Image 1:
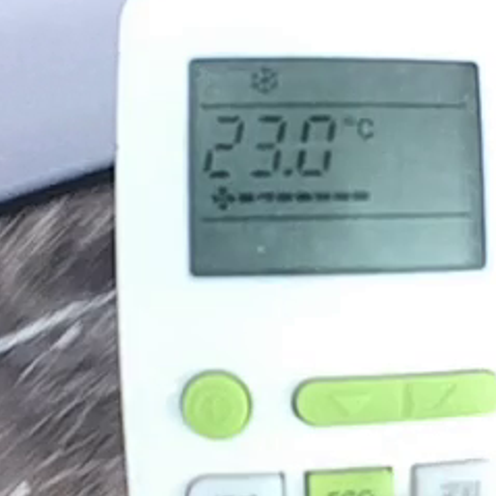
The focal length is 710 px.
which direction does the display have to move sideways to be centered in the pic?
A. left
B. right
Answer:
A
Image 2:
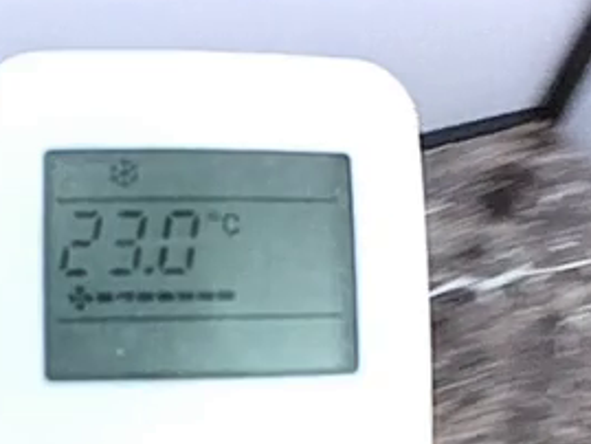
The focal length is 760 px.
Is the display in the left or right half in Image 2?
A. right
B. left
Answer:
B
